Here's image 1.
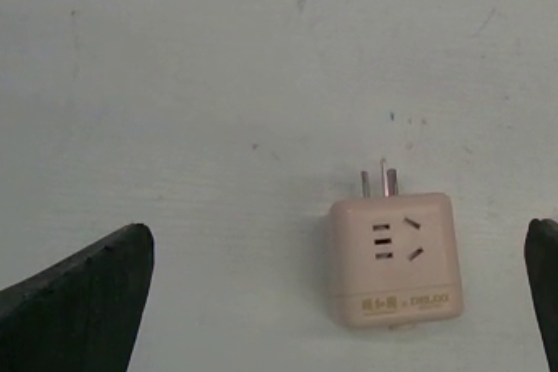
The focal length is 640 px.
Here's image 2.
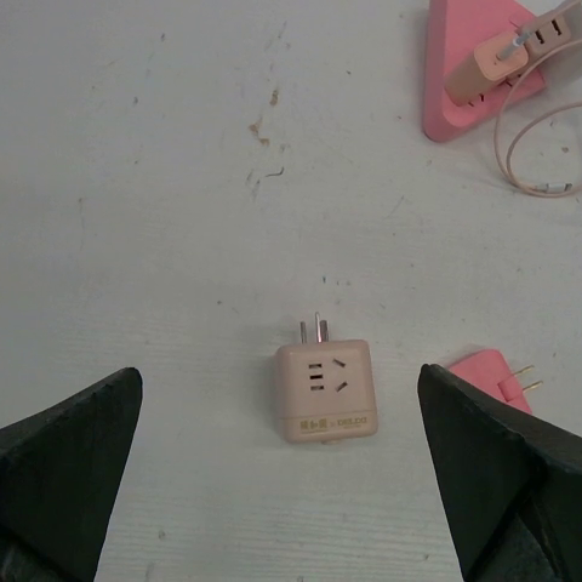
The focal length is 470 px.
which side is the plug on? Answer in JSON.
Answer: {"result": "right"}
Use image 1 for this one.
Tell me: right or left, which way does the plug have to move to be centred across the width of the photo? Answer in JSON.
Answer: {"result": "left"}
